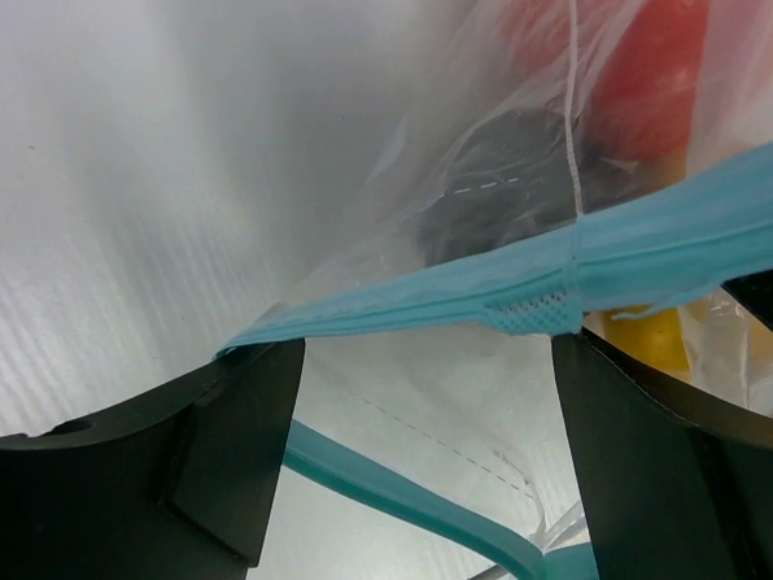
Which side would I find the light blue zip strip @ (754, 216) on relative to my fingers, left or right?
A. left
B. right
B. right
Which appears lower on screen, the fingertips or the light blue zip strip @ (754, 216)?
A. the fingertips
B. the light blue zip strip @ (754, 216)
A. the fingertips
